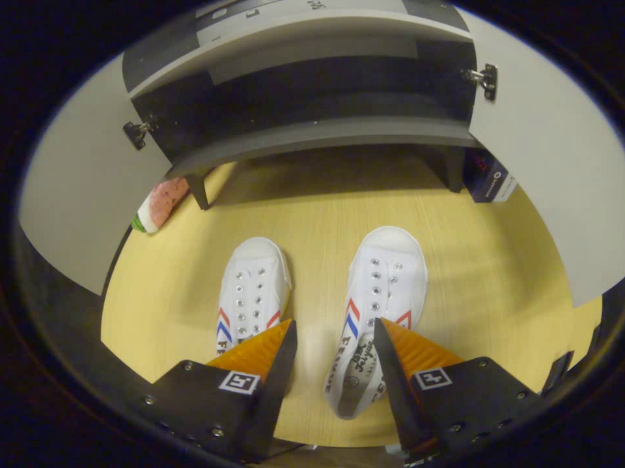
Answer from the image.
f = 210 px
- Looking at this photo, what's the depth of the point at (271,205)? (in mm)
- approx. 336 millimetres
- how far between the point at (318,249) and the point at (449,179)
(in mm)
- approx. 249 millimetres
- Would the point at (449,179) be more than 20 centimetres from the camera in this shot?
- yes
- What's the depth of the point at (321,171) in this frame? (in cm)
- approx. 37.2 centimetres
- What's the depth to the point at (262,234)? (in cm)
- approx. 30.0 centimetres
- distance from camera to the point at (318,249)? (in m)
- approx. 0.267 metres
